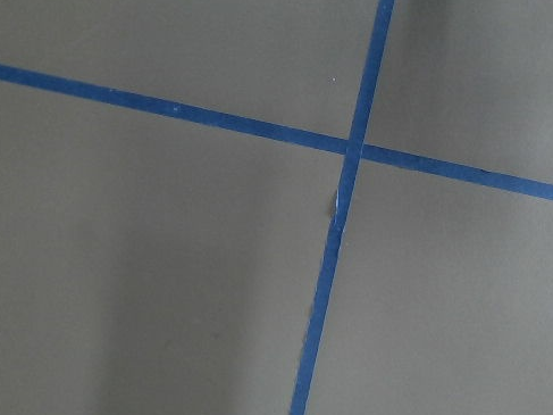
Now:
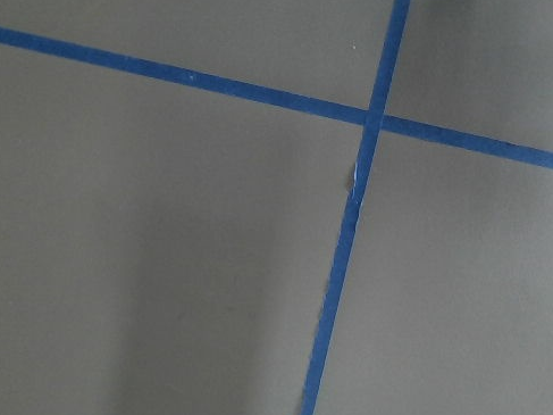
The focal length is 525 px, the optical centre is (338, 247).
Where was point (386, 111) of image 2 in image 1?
[366, 141]
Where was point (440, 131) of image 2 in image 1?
[417, 159]
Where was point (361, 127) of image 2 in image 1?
[342, 156]
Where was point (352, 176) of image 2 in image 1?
[334, 204]
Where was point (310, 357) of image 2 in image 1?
[295, 381]
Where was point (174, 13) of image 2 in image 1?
[157, 46]
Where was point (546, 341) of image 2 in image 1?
[523, 360]
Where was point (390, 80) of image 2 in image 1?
[368, 110]
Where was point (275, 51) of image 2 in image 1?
[257, 84]
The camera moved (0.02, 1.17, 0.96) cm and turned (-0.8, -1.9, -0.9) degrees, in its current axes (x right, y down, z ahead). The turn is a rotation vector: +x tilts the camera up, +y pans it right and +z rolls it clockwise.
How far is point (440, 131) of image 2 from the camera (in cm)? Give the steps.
In image 1: (417, 159)
Lens distortion: small
With the camera's turn undone = (417, 159) rotated by (0.8, 1.9, 0.9) degrees = (437, 152)
Parallax in y = 152 - 131 = 21 px
Pixels from centre = 152 - 247 = -95 px
Depth = (focal length * move down - pixels from centre * move ahead) / parallax = (525 * 1.17 - (-95) * 0.96) / 21 = (614.25 - (-91.2)) / 21 = 705.45 / 21 = 33.6 cm
